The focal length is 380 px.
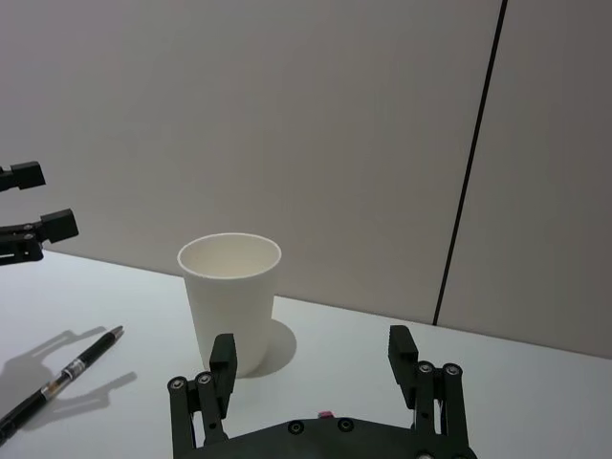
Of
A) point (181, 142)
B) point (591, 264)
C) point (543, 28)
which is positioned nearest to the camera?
point (543, 28)

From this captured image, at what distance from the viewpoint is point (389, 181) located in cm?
38.2

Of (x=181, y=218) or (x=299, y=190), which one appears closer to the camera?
(x=299, y=190)

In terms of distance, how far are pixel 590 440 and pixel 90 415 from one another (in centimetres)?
41.8

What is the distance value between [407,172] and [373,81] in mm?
93

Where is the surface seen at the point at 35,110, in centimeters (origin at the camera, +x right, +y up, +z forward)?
(-33.0, 14.7, 45.7)

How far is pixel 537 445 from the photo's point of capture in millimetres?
301

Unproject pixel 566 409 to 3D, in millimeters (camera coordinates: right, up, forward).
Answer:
(232, -160, 331)

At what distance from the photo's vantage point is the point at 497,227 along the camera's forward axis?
0.370m

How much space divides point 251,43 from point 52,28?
23.4cm

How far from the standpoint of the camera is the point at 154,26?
38.6 centimetres

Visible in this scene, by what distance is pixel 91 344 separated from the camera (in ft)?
1.265

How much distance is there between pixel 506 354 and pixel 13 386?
0.477 metres

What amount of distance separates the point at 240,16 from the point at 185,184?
7.55 inches

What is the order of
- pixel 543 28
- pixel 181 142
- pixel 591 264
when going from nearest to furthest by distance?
pixel 543 28 < pixel 591 264 < pixel 181 142

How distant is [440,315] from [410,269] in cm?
6.5

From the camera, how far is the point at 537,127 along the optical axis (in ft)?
1.081

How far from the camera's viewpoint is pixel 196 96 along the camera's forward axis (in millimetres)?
403

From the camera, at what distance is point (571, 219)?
34.9cm

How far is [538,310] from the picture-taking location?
1.279 ft

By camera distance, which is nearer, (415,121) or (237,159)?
(415,121)

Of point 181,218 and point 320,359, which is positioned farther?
point 181,218

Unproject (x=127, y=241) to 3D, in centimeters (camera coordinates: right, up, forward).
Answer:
(-23.7, -1.6, 50.1)
